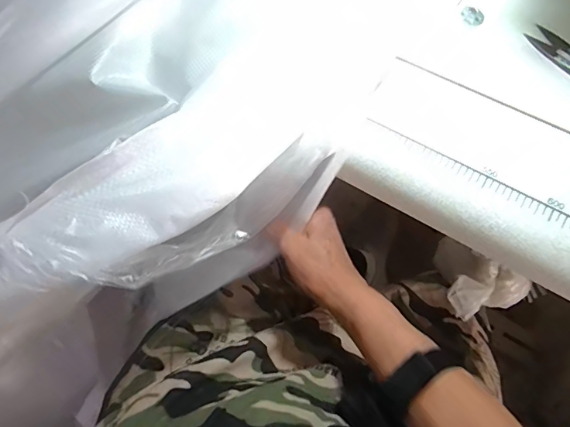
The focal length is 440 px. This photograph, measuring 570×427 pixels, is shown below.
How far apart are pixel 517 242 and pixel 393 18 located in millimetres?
206

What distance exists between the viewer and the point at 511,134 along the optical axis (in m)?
0.335

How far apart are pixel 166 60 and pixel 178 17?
36mm

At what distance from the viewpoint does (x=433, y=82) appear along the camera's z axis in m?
0.355

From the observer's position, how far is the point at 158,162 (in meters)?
0.287

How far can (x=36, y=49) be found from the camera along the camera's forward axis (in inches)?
13.32

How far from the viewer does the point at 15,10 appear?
343mm

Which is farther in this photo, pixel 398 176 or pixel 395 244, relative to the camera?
pixel 395 244

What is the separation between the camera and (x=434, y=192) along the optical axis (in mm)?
328

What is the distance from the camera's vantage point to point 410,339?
32.5cm

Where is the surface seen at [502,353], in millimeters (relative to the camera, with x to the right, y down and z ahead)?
(437, 281, 877)

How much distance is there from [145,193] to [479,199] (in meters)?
0.233

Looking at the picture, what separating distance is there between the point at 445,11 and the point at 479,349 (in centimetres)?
34.8

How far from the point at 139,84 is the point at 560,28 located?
1.179ft

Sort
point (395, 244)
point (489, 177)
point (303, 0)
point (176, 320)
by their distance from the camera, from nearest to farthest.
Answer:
point (489, 177) < point (303, 0) < point (176, 320) < point (395, 244)

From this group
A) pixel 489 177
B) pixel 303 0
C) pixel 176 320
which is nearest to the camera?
pixel 489 177

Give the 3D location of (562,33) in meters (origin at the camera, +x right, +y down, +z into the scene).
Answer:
(0.238, -0.154, 0.372)

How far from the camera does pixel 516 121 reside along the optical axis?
339 millimetres

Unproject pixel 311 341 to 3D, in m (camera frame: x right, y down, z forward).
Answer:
(0.028, 0.133, 0.457)

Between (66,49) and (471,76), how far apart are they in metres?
0.323

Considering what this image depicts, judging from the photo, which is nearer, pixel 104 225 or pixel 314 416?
pixel 104 225

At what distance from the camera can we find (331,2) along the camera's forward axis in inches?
14.14

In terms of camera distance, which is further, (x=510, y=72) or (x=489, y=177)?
(x=510, y=72)
